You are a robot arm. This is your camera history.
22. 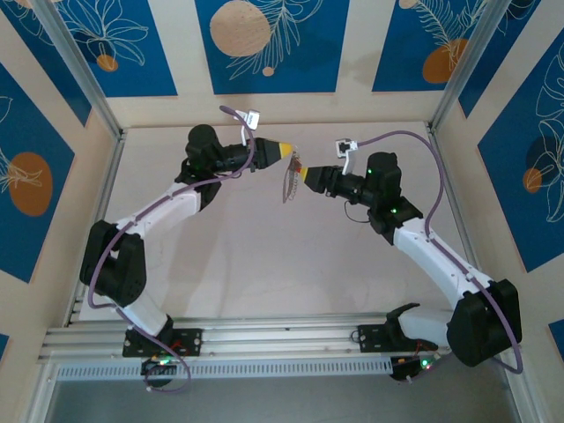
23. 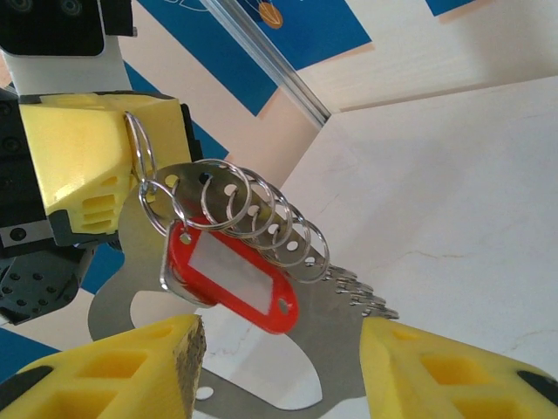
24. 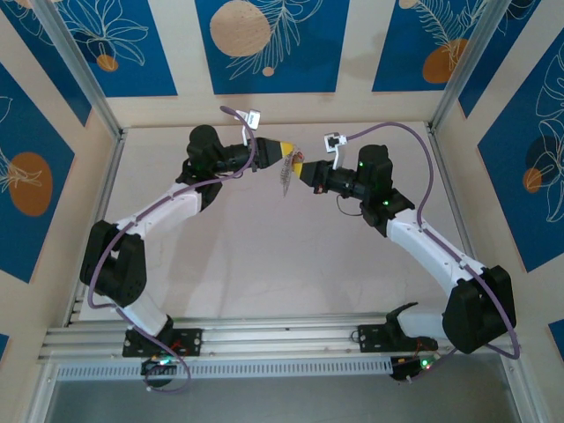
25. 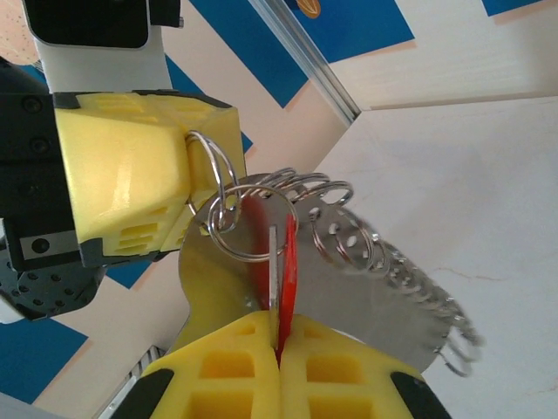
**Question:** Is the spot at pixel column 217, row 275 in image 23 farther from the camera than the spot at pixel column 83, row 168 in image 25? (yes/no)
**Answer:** yes

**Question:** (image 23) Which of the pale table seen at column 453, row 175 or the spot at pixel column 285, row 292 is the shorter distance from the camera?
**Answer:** the spot at pixel column 285, row 292

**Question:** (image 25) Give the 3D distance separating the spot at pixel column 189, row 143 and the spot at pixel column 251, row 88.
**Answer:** 71.9 cm

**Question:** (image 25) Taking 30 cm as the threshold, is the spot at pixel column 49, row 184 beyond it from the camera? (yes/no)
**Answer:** no

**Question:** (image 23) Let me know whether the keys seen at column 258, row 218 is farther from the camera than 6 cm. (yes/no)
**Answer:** yes

